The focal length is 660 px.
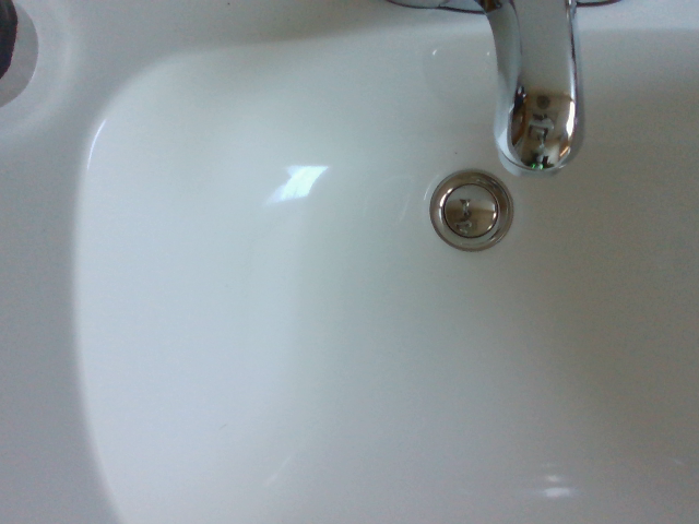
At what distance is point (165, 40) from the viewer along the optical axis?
0.310 metres

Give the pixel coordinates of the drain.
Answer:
[472,211]

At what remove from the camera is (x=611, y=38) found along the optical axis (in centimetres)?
31.1

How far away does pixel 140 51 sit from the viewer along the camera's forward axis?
31.0cm

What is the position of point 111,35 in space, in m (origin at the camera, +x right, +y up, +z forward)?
(-0.111, 0.102, 0.310)

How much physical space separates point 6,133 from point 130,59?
7.0 cm

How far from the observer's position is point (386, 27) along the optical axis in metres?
0.309

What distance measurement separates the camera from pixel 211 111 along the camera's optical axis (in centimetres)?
31.0

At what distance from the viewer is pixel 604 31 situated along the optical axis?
31.1 centimetres

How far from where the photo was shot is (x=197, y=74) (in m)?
0.309

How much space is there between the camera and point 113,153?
0.313 meters

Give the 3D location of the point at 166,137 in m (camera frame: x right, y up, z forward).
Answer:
(-0.087, 0.056, 0.314)

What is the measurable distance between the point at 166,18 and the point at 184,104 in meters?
0.041

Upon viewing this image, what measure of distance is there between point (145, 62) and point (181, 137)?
37 mm
